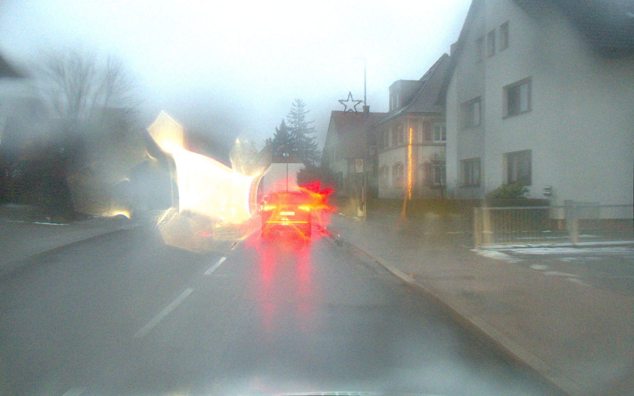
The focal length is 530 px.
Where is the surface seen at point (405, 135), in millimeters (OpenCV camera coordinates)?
(5746, -3854, 36583)

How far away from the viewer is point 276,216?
1829 centimetres

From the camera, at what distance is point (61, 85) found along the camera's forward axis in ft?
119

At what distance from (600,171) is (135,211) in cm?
2748

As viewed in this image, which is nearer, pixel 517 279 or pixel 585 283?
pixel 585 283

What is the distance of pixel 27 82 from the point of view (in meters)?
33.9

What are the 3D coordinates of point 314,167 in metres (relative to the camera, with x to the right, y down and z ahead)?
(-0.80, -2.61, 53.43)

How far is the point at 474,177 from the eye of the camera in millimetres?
27090

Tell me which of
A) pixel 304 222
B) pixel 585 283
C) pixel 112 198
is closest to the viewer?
pixel 585 283

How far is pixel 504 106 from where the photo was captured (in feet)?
77.2

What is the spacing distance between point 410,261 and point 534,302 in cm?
466

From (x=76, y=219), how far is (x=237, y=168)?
11857 millimetres

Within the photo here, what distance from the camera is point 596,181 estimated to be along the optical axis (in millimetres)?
19671

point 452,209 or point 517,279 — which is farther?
point 452,209

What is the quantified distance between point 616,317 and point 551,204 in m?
14.4

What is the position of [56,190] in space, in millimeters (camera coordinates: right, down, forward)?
(-14515, -205, 29188)

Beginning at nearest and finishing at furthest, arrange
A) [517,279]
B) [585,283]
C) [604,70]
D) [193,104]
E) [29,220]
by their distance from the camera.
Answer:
[585,283]
[517,279]
[604,70]
[193,104]
[29,220]

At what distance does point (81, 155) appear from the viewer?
36.9 metres

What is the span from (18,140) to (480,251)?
3174 centimetres

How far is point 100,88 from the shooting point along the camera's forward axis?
3799cm

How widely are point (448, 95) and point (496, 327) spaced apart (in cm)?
2506

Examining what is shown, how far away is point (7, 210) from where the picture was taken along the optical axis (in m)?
25.8

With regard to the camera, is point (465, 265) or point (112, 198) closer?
point (465, 265)
